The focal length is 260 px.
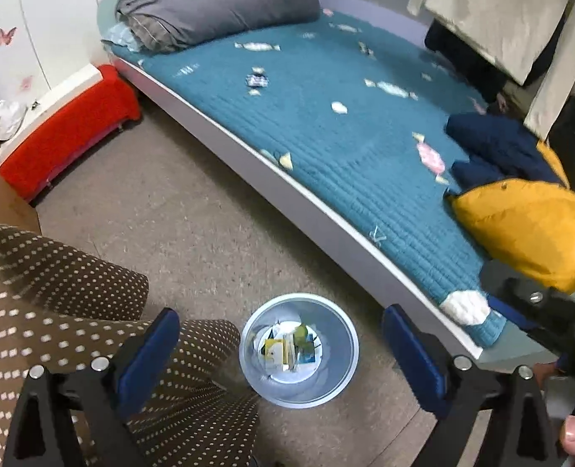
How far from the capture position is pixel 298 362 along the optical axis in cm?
69.0

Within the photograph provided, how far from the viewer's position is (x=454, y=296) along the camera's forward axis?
37.5 cm

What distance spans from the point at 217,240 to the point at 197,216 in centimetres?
13.1

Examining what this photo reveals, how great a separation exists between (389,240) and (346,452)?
69.3 centimetres

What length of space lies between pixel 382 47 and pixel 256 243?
1021mm

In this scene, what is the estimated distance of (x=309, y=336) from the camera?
2.337 feet

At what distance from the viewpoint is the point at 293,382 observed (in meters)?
0.67

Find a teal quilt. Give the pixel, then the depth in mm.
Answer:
[341,125], 558 mm

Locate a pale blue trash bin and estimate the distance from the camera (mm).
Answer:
(335, 381), 508 mm

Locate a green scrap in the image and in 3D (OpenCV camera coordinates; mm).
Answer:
[301, 330], at (42, 283, 713)

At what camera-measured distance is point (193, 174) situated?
3.306 feet

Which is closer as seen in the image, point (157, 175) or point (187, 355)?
point (187, 355)

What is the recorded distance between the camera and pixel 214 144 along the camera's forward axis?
66.7cm

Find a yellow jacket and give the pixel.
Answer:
(530,225)

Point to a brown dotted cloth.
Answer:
(47, 301)

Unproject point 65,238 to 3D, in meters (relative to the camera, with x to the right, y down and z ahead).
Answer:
(-0.978, 0.020, 0.826)

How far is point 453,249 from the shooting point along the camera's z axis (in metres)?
0.41

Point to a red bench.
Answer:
(68, 125)

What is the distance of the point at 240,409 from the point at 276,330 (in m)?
0.41

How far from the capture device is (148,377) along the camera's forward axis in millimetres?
74

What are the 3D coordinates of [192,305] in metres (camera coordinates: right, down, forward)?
(-0.306, 0.234, 0.774)

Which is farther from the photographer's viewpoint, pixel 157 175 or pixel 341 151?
pixel 157 175

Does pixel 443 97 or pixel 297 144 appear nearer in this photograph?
pixel 297 144
